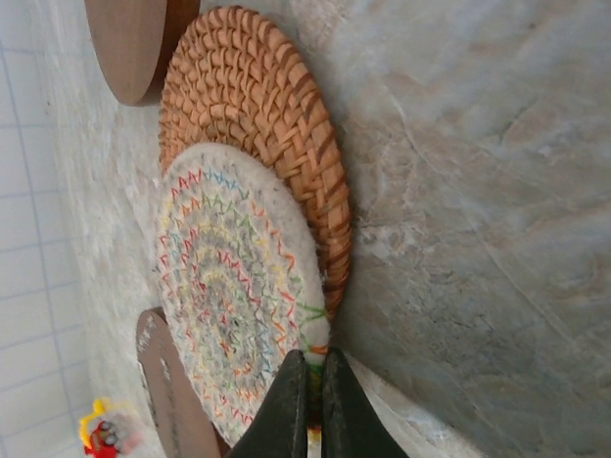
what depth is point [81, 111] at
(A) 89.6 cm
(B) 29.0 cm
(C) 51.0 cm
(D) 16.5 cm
(B)
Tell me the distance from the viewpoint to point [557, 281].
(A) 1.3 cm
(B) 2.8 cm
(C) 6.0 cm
(C)
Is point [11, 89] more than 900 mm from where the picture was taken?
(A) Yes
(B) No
(B)
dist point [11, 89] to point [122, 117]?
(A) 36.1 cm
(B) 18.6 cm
(A)
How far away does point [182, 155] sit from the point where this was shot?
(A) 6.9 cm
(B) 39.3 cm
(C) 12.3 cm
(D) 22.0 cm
(C)
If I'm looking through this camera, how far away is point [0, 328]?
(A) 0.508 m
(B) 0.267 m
(A)
